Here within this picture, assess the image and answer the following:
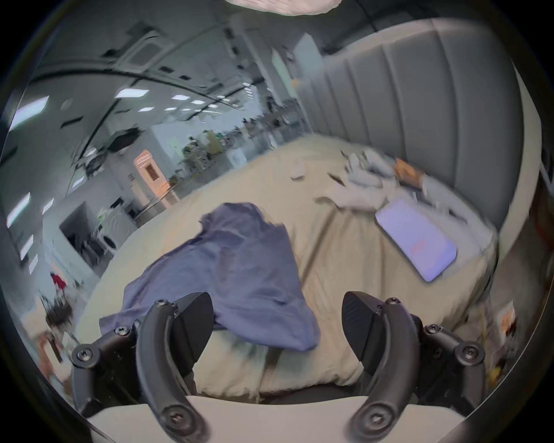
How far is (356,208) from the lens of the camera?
0.340m

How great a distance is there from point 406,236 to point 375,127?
349mm

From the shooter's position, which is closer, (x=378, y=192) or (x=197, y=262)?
(x=378, y=192)

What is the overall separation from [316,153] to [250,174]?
0.351 m

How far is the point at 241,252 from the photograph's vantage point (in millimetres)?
372

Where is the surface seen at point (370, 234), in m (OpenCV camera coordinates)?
(0.176, 0.024, 0.278)

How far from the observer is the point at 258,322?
211mm

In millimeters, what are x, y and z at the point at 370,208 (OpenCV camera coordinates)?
(204, -29, 323)

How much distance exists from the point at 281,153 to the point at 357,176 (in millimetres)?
639

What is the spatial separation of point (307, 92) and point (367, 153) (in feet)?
1.719

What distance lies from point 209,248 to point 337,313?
14.17 inches

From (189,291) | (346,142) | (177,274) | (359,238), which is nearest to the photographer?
(359,238)

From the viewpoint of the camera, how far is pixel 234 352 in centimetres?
19.7

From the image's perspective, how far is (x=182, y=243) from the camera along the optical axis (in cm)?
51.3

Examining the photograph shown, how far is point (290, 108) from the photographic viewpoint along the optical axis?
2.774 m

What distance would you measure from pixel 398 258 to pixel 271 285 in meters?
0.220

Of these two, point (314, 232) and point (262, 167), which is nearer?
point (314, 232)

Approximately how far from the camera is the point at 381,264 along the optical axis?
0.741 ft

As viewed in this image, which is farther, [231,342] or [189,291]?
[189,291]

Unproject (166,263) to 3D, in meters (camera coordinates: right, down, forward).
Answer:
(-0.374, 0.142, 0.460)

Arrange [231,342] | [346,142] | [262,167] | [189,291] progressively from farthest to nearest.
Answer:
[262,167], [346,142], [189,291], [231,342]

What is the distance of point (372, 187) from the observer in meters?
0.357

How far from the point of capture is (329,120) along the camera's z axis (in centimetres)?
62.2
